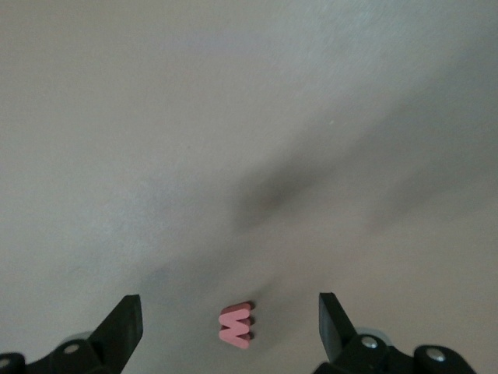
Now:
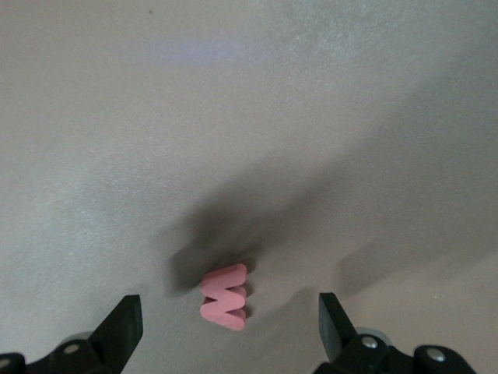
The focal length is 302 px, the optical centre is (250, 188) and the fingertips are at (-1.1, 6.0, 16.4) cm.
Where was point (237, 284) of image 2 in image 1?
[244, 318]
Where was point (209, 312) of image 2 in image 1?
[224, 336]
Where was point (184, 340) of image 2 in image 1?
[207, 354]
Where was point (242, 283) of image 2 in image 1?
[247, 316]
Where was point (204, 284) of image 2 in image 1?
[220, 317]
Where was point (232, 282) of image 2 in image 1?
[240, 316]
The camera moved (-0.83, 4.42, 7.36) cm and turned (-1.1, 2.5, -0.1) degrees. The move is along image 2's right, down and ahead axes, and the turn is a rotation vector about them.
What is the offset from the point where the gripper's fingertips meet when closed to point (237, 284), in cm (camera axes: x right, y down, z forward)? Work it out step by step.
In image 1: (244, 318)
Lens distortion: small
Corrected for the turn = (244, 318) rotated by (1.1, -2.5, 0.1) degrees = (231, 311)
Shift in y = 311 - 284 = 27 px
Pixels from centre = 311 - 188 = 123 px
Depth = (focal length · move down - pixels from centre · move ahead) / shift = (302 · 4.42 - 123 · 7.36) / 27 = (1334.84 - 905.28) / 27 = 429.56 / 27 = 15.9 cm
Right of the camera = (x - centre x) · depth / focal length = (237 - 250) · 15.9 / 302 = -0.7 cm
Down from the camera = (y - centre y) · depth / focal length = (284 - 188) · 15.9 / 302 = 5.1 cm
From the fingertips = (right, down, depth) - fingertips = (-0.7, 5.1, 15.9) - (-1.1, 6.0, 16.4) = (0.4, -0.9, -0.5) cm
Would closing now pinch that exact spot? yes
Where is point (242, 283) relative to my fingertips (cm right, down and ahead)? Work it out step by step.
In image 1: (247, 316)
Lens distortion: small, but there's too little parallax to triangulate reliably
Depth ≈ 15.5 cm
Right of the camera = (x - centre x) · depth / focal length = (242 - 250) · 15.5 / 302 = -0.4 cm
Down from the camera = (y - centre y) · depth / focal length = (283 - 188) · 15.5 / 302 = 4.9 cm
From the fingertips = (right, down, depth) - fingertips = (-0.4, 4.9, 15.5) - (-1.1, 6.0, 16.4) = (0.7, -1.1, -0.9) cm
Would closing now pinch that exact spot? maybe
